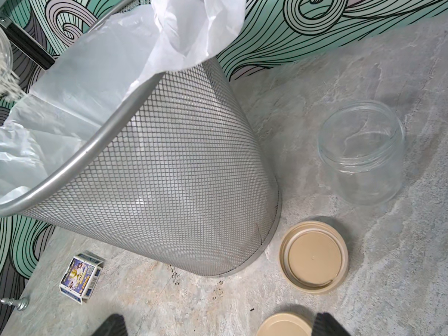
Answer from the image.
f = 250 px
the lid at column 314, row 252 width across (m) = 0.08
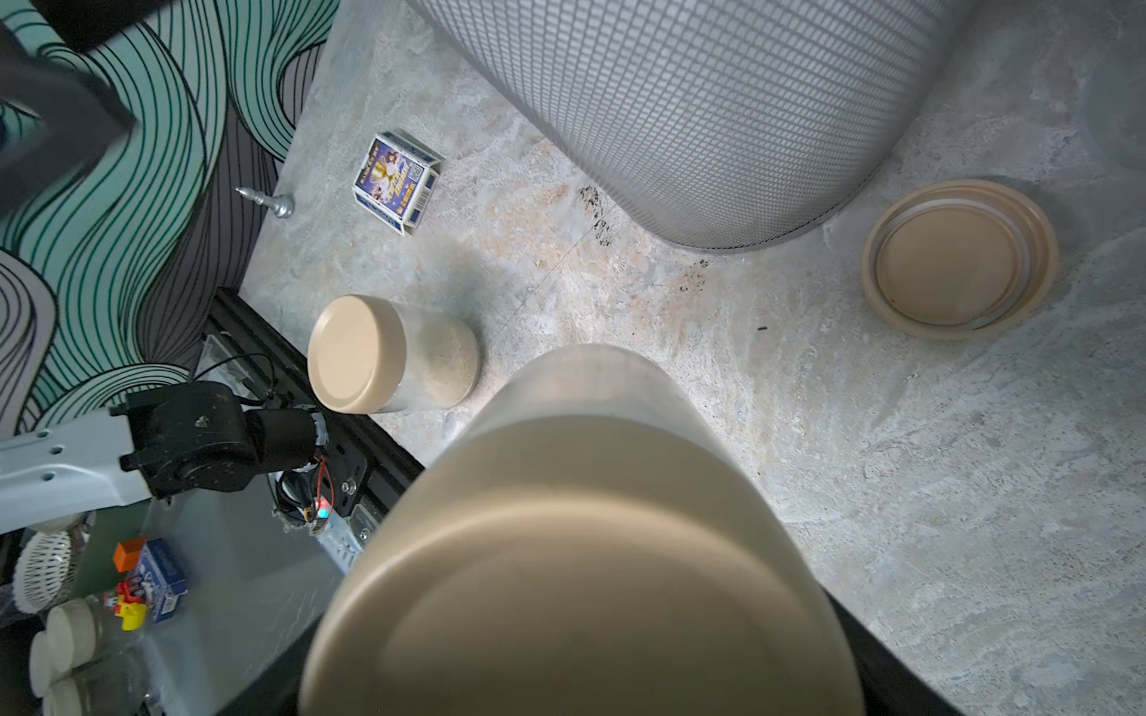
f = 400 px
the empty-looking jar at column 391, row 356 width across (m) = 0.08
